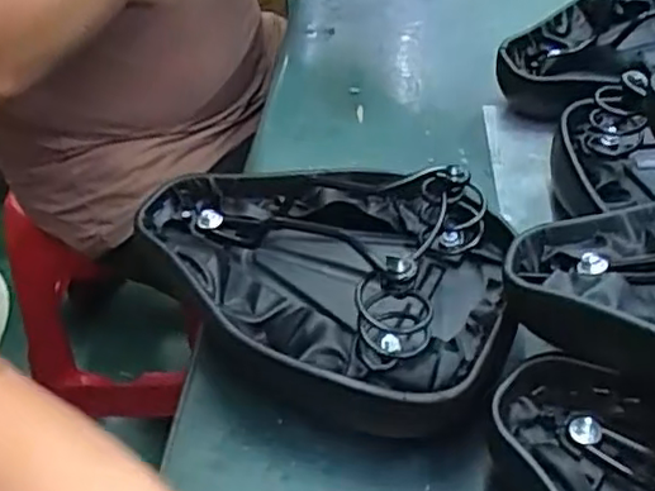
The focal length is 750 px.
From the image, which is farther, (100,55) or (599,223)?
(100,55)

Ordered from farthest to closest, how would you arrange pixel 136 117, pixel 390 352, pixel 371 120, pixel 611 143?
pixel 136 117
pixel 371 120
pixel 611 143
pixel 390 352

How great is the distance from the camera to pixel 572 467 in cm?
41.0

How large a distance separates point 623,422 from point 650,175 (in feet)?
0.775

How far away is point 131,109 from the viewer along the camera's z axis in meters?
0.837

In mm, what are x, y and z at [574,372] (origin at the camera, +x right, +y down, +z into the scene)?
(148, 76, 453)

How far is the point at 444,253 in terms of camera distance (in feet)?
1.688

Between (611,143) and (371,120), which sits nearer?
(611,143)

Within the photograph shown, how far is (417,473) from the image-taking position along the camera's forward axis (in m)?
0.461

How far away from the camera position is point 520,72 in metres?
0.702

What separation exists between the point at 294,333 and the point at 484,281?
0.433ft

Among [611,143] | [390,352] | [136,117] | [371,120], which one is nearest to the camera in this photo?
[390,352]

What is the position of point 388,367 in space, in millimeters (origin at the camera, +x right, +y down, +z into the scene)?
(35, 71, 443)

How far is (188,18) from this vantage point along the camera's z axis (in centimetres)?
78.2

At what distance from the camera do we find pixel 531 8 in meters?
0.975

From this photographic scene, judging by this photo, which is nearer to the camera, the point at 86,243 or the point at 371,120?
the point at 371,120

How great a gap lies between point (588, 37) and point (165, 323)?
99.0cm

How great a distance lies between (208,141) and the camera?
899mm

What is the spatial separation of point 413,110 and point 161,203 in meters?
0.289

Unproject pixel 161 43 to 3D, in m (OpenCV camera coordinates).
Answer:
(-0.176, -0.214, 0.791)

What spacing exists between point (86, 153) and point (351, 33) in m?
0.328

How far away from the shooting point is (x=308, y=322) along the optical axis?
477 millimetres
